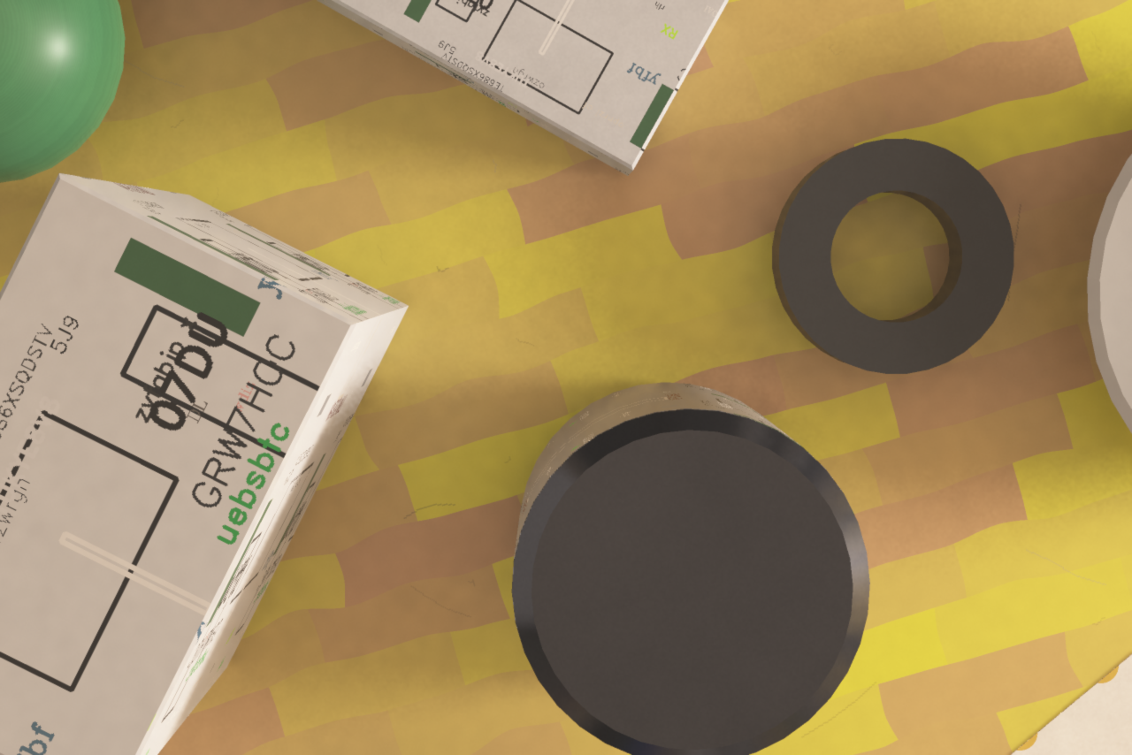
Camera-to-box at (x=156, y=452) range?
43 cm

How distant is the box at (x=156, y=452) from the spot at (x=670, y=381)?
19 cm

Calculate the distance from the can at (x=686, y=575) to the spot at (x=177, y=34).
20 cm

